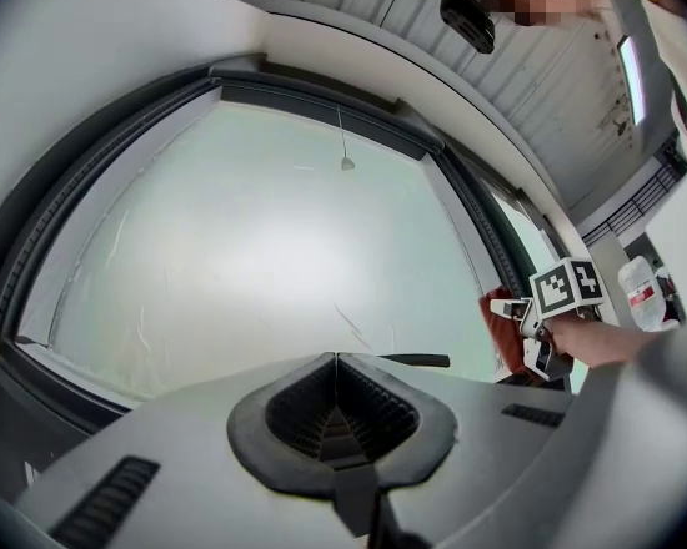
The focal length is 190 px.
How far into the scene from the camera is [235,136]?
337 mm

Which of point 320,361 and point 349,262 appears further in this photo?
point 349,262

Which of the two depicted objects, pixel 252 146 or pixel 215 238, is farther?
pixel 252 146

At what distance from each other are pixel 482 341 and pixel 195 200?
59.9 centimetres

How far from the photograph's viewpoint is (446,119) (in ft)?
3.384

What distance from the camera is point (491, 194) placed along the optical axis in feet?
1.589

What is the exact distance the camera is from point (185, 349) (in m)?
0.160

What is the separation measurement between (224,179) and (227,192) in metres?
0.039

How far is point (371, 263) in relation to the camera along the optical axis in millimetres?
314

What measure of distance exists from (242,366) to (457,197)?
650 mm

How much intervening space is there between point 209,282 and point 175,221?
0.118 meters

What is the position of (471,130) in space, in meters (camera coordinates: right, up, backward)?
(1.032, 1.116, -1.083)

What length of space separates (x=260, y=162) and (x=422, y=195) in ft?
1.498

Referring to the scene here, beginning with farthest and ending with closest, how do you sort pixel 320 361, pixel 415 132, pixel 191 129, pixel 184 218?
1. pixel 415 132
2. pixel 191 129
3. pixel 184 218
4. pixel 320 361

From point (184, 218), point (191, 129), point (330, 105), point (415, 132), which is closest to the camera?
point (184, 218)

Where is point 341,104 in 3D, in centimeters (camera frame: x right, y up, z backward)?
(-0.1, 51.8, -44.4)

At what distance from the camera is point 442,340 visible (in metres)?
0.302

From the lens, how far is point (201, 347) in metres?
0.169

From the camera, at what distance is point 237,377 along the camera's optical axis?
169mm

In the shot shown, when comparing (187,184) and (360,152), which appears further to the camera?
(360,152)

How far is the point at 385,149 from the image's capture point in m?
0.590

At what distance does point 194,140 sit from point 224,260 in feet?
1.108

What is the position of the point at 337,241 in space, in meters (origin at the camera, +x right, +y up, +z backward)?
(-0.009, 0.055, -0.308)
